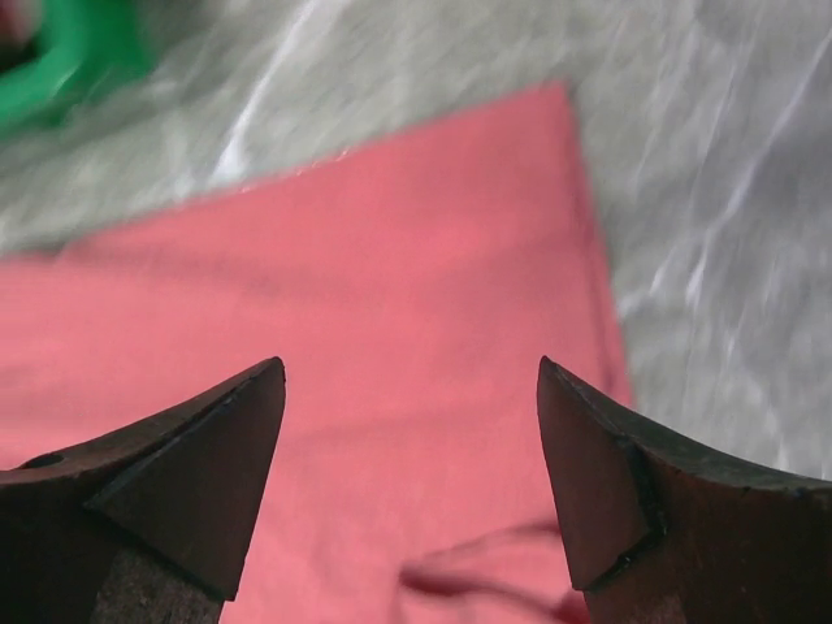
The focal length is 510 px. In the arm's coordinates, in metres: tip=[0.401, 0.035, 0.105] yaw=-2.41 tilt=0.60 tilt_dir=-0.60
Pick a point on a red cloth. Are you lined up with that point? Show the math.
Red cloth: pixel (411, 272)
Where the gripper would land, going straight down: (450, 290)
Gap right in the image ≈ -0.018 m
Gap up in the image ≈ 0.008 m
Image right, in the arm's axes = (cos(yaw), sin(yaw)) = (cos(-2.41), sin(-2.41)) = (-0.744, -0.668)
Image up, in the arm's axes = (-sin(yaw), cos(yaw)) = (0.668, -0.744)
Move = gap right × image right + gap up × image up = -0.018 × (-0.744, -0.668) + 0.008 × (0.668, -0.744) = (0.019, 0.006) m
New position = tip + move = (0.401, 0.035) + (0.019, 0.006) = (0.420, 0.041) m
Length of the move = √(0.019² + 0.006²) = 0.01992 m
Lined up (within 0.02 m)? 0.01992 < 0.02, so yes
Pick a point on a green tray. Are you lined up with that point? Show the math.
Green tray: pixel (91, 46)
Where the gripper would land, going straight down: (450, 290)
Gap right in the image ≈ -0.120 m
Gap up in the image ≈ 0.098 m
Image right, in the arm's axes = (cos(yaw), sin(yaw)) = (cos(-2.41), sin(-2.41)) = (-0.744, -0.668)
Image up, in the arm's axes = (-sin(yaw), cos(yaw)) = (0.668, -0.744)
Move = gap right × image right + gap up × image up = -0.120 × (-0.744, -0.668) + 0.098 × (0.668, -0.744) = (0.155, 0.007) m
New position = tip + move = (0.401, 0.035) + (0.155, 0.007) = (0.556, 0.042) m
Length of the move = √(0.155² + 0.007²) = 0.155 m
Lined up (within 0.02 m)? 0.155 ≥ 0.02, so no
